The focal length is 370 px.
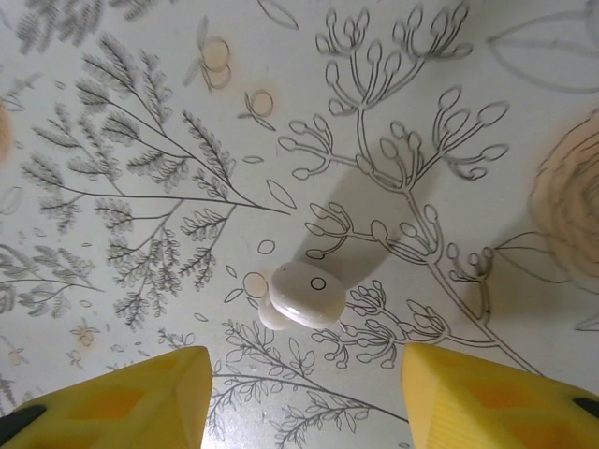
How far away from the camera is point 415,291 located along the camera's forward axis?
0.314 ft

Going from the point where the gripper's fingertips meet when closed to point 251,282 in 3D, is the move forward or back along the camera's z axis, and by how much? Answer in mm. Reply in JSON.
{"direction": "forward", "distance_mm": 23}

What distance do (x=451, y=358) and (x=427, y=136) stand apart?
51mm

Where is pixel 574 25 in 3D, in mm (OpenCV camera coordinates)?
(54, -39, 72)

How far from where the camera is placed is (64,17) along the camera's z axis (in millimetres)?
124

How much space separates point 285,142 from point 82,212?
0.09 meters

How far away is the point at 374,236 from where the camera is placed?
9.7 cm

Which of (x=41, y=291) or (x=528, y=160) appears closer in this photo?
(x=528, y=160)

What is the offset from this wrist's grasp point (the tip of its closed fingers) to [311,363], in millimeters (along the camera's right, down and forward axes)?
(2, 8, 21)

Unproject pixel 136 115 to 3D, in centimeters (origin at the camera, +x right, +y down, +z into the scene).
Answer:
(-5.5, -3.6, 12.1)

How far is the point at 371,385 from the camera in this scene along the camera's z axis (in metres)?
0.11

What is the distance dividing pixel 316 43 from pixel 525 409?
0.09 m

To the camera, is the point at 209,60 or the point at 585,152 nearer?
the point at 585,152

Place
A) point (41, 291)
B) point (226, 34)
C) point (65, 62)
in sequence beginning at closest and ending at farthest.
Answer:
point (226, 34)
point (65, 62)
point (41, 291)

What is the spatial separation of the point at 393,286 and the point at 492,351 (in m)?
0.03

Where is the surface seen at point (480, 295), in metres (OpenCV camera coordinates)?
(0.044, 0.017, 0.090)

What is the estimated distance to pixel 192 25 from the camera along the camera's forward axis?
0.345 ft

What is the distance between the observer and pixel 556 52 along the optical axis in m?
0.07

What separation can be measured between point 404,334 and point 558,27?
7.8 cm

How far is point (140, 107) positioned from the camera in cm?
11.9

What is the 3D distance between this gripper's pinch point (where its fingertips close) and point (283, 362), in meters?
0.03

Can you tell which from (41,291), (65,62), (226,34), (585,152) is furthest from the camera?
(41,291)

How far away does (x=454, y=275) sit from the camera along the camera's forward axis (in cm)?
9.1

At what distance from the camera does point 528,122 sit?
7.8cm

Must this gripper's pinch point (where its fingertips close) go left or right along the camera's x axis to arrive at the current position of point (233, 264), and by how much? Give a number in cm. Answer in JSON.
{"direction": "left", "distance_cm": 2.3}

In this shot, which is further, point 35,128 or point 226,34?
point 35,128

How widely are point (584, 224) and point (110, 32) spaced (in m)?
0.14
